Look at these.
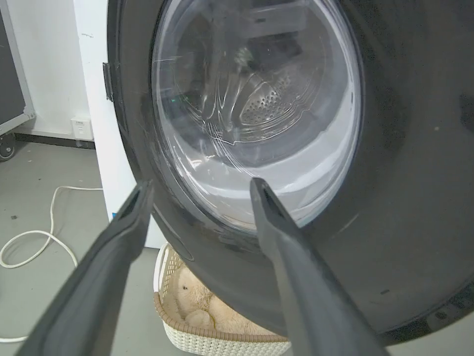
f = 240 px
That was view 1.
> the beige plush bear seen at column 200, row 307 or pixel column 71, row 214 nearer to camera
The beige plush bear seen at column 200, row 307.
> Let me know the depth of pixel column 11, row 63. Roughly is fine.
Approx. 831 millimetres.
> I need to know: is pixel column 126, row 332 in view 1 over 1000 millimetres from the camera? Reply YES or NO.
NO.
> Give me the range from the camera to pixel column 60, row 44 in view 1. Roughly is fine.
Approx. 847 millimetres.
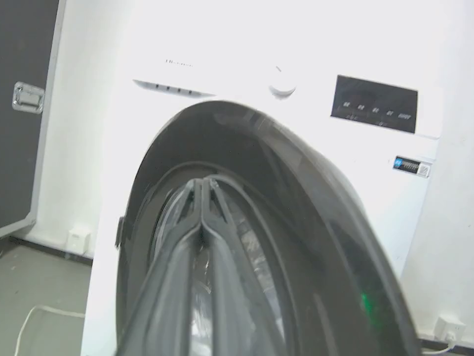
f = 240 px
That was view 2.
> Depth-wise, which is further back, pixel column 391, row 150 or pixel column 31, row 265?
Pixel column 31, row 265.
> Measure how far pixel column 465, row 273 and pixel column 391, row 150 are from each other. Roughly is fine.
Approx. 1016 millimetres.
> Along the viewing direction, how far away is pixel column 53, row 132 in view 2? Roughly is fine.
Approx. 990 millimetres.
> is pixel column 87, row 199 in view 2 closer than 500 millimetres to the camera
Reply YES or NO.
NO.
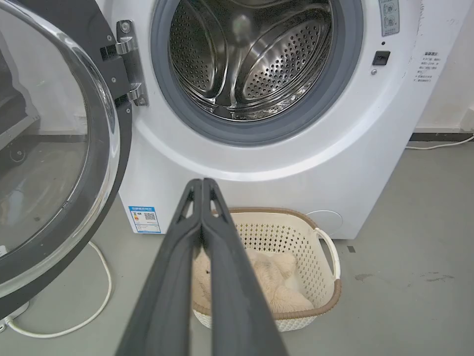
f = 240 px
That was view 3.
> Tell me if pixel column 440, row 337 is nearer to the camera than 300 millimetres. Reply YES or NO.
NO.
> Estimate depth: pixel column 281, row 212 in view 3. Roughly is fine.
Approx. 589 millimetres.
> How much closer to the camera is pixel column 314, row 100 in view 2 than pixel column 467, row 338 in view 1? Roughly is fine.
194 millimetres.
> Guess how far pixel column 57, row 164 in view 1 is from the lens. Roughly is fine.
Approx. 959 millimetres.
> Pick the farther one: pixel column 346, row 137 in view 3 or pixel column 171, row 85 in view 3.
Pixel column 346, row 137 in view 3.
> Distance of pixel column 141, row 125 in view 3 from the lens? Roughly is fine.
Approx. 459 millimetres.
